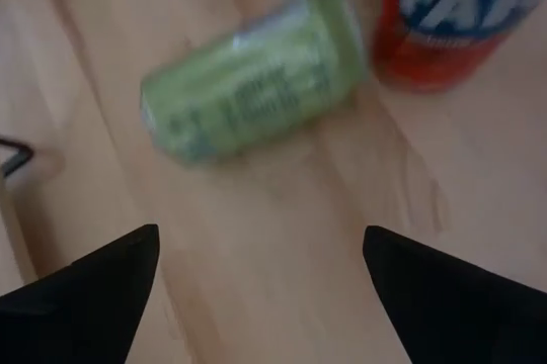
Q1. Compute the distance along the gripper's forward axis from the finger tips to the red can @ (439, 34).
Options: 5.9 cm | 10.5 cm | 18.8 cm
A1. 5.9 cm

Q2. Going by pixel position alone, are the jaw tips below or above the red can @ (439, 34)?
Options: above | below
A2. below

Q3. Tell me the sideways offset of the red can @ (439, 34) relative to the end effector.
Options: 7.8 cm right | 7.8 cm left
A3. 7.8 cm right

